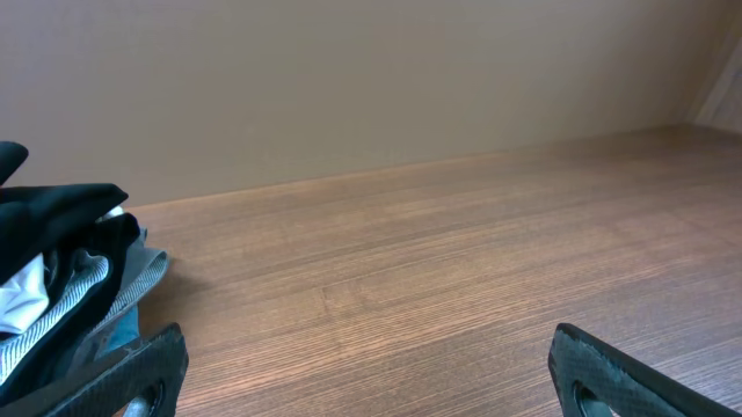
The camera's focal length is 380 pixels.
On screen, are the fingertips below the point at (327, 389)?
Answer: No.
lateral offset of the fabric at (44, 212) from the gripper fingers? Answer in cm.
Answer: Left by 22.4 cm.
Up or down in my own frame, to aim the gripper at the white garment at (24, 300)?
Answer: Down.
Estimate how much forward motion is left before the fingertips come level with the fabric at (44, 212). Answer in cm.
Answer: 15.7 cm.
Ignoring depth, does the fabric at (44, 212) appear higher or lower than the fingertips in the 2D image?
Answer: Higher.
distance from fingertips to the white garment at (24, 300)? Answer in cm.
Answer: 25.6 cm.
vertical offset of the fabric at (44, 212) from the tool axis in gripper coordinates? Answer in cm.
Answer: Down by 4.2 cm.
